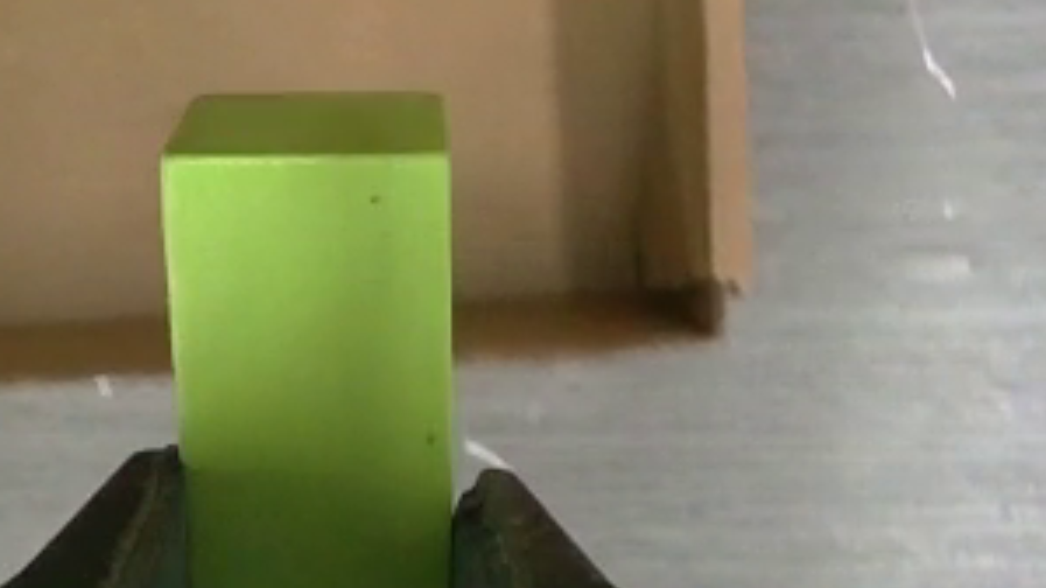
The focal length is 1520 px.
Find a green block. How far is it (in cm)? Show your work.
Location: (299, 173)
Opposite edges: (176, 382), (449, 377)
Size in pixels = √((449 - 176)² + (382 - 377)²) = 273 px
True size ≈ 2.4 cm
Depth = focal length × true size / size in pixels = 1520 × 2.4 / 273 = 13.4 cm
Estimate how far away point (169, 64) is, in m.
0.258
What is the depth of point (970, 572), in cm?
24.1
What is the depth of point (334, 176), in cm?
12.8
